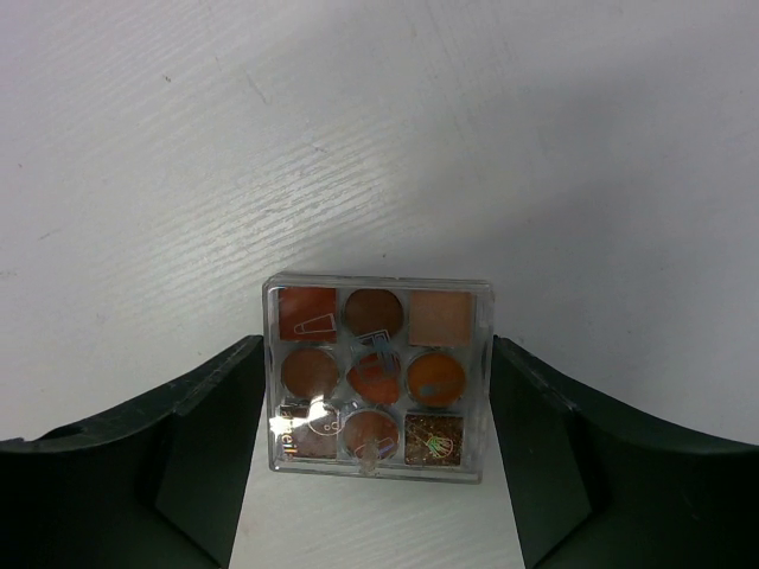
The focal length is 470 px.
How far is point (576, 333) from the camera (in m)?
0.145
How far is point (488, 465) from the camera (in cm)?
15.7
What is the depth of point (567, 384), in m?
0.100
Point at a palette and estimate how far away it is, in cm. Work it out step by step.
Position in the image: (377, 362)
Edge pixels: (267, 373), (488, 382)
Span in pixels = √((488 - 267)² + (382 - 373)²) = 221 px
Actual span ≈ 6.7 cm
Depth = focal length · actual span / span in pixels = 470 · 6.7 / 221 = 14.2 cm
